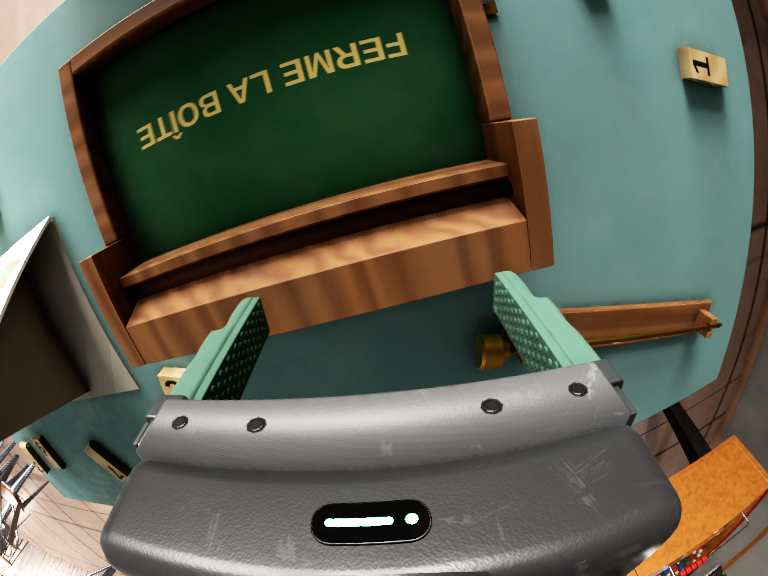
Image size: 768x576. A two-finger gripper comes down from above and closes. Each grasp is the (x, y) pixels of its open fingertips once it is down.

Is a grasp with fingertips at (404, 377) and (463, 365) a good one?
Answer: No

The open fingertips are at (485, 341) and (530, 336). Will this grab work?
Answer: No

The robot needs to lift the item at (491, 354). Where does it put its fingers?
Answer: [[457, 339], [505, 336]]

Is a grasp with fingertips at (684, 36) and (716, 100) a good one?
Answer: Yes

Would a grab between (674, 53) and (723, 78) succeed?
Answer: Yes

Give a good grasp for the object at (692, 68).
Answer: [[697, 43], [704, 93]]

